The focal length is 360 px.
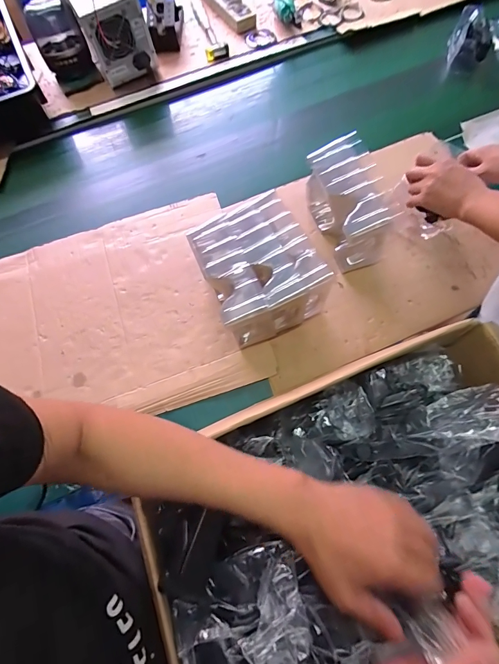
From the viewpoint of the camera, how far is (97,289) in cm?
65.6

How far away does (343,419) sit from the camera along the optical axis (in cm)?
50.5

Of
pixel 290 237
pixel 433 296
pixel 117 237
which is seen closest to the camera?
pixel 290 237

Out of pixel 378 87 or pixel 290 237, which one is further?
pixel 378 87

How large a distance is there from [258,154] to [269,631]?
2.576 ft

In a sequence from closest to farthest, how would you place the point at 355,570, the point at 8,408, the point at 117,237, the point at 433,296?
the point at 8,408 → the point at 355,570 → the point at 433,296 → the point at 117,237

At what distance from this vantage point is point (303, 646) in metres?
0.37

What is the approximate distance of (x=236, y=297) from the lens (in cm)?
50.8

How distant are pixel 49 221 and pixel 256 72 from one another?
1.817 ft

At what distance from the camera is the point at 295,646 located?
1.210 feet

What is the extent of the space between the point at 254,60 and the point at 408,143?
15.67 inches

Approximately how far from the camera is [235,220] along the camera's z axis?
1.764 feet

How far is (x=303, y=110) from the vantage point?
30.89 inches

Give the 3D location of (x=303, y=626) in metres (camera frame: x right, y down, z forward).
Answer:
(0.056, 0.303, 0.375)

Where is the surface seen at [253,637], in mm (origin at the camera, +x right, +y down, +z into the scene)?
(4, 314, 374)

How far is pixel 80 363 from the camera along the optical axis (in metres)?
0.62

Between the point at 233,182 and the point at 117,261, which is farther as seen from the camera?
the point at 233,182

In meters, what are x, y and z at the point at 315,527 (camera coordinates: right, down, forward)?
(0.054, 0.161, 0.300)

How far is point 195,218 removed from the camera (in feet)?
2.27

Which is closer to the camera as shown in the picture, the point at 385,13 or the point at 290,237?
the point at 290,237

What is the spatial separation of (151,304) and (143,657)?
0.48m

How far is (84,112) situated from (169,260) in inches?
16.21

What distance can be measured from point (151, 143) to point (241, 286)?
18.64 inches
